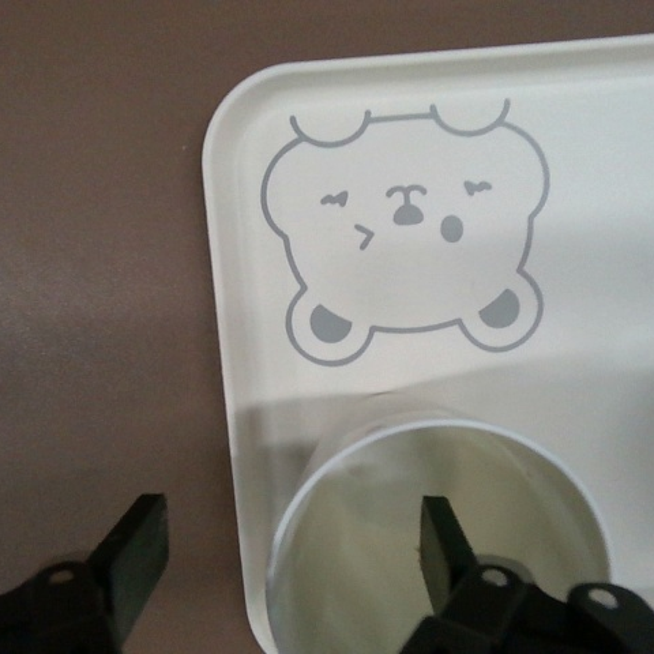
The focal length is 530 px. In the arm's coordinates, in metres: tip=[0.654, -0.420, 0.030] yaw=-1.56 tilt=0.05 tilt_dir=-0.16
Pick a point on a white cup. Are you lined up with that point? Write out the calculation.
White cup: at (346, 593)
Going straight down, the gripper lands at: (292, 532)
Gap right in the image ≈ 0.017 m
Gap up in the image ≈ -0.016 m
Image right, in the arm's axes = (cos(yaw), sin(yaw)) = (cos(-1.56), sin(-1.56)) = (0.011, -1.000)
Image up, in the arm's axes = (-sin(yaw), cos(yaw)) = (1.000, 0.011)
Move = gap right · image right + gap up · image up = 0.017 · (0.011, -1.000) + (-0.016) · (1.000, 0.011) = (-0.016, -0.017) m
Goal = tip + move = (0.654, -0.420) + (-0.016, -0.017) = (0.638, -0.437) m
Length of the move = √((-0.016)² + (-0.017)²) = 0.023 m
Lined up (within 0.02 m)? 0.023 ≥ 0.02, so no
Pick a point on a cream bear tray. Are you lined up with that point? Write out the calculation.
Cream bear tray: at (502, 235)
Going straight down, the gripper lands at: (292, 532)
Gap right in the image ≈ 0.077 m
Gap up in the image ≈ 0.095 m
Image right, in the arm's axes = (cos(yaw), sin(yaw)) = (cos(-1.56), sin(-1.56)) = (0.011, -1.000)
Image up, in the arm's axes = (-sin(yaw), cos(yaw)) = (1.000, 0.011)
Move = gap right · image right + gap up · image up = 0.077 · (0.011, -1.000) + 0.095 · (1.000, 0.011) = (0.096, -0.076) m
Goal = tip + move = (0.654, -0.420) + (0.096, -0.076) = (0.750, -0.496) m
Length of the move = √(0.096² + (-0.076)²) = 0.122 m
Lined up (within 0.02 m)? 0.122 ≥ 0.02, so no
